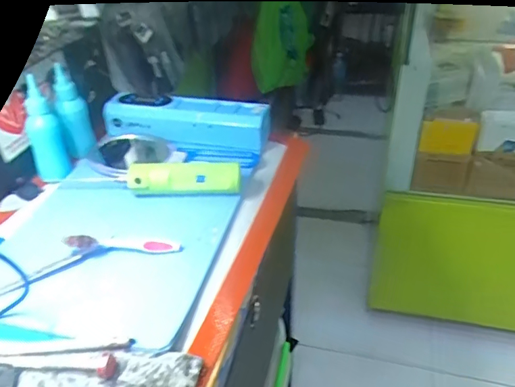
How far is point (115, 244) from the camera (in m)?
0.43
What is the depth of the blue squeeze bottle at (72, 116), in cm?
56.4
